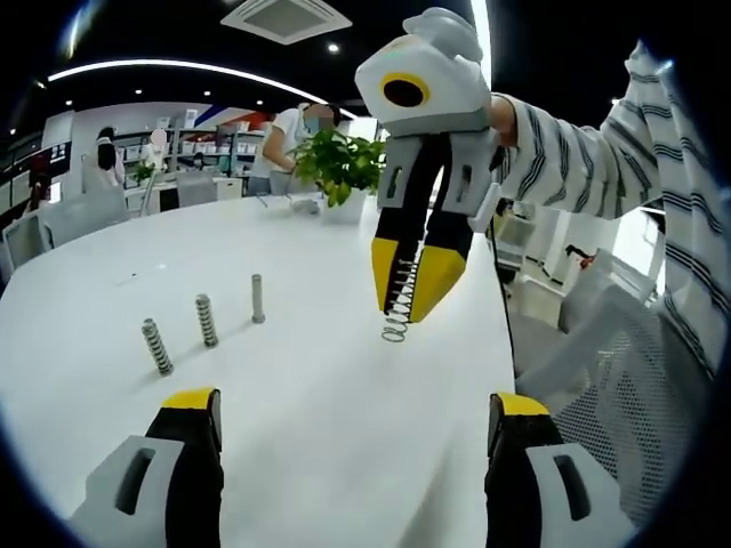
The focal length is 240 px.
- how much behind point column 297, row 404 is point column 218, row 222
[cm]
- Looks like 46.8 cm.
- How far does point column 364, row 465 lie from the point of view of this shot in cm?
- It's about 13.9 cm away.
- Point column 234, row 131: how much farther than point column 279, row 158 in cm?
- Around 203.4 cm deeper.
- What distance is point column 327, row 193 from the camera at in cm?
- 70.8 cm from the camera.
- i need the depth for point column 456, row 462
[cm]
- 14.2 cm from the camera.
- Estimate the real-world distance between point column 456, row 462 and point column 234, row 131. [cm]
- Best guess: 479.5 cm.
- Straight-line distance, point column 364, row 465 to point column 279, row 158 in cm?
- My estimate is 144.8 cm.
